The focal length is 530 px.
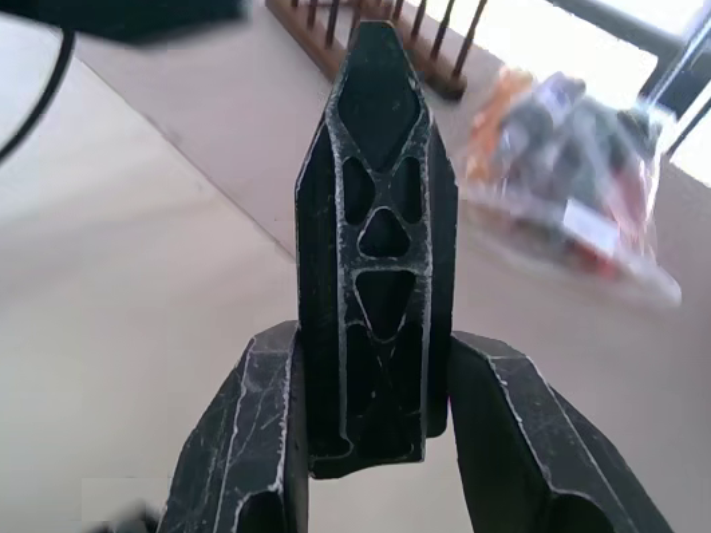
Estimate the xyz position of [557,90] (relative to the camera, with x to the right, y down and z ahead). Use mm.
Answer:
(176, -153, 467)

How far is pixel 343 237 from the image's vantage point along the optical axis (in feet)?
0.283

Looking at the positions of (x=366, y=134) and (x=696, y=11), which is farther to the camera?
(x=696, y=11)

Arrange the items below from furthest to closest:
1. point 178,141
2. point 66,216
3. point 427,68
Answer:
point 427,68
point 178,141
point 66,216

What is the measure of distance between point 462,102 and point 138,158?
32.0 cm

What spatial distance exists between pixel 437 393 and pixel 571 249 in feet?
1.114

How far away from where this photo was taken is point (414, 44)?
558 millimetres

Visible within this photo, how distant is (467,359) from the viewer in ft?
0.275

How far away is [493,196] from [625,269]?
107 mm

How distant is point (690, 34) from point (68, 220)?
0.745 meters

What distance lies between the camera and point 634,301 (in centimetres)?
39.6

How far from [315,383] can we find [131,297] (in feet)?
0.798

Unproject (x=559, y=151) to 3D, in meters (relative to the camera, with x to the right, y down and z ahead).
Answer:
(0.155, -0.088, 0.410)

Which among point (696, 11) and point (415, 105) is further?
point (696, 11)

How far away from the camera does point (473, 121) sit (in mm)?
515

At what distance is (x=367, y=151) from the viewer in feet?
0.282

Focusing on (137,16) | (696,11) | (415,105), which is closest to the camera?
(415,105)

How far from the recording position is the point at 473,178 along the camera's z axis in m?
0.408

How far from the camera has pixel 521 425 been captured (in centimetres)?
6.7

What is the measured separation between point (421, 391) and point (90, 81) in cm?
44.6

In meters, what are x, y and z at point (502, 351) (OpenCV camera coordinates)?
(0.022, 0.013, 0.081)

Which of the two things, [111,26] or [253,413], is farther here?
[111,26]

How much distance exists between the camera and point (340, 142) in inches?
3.39
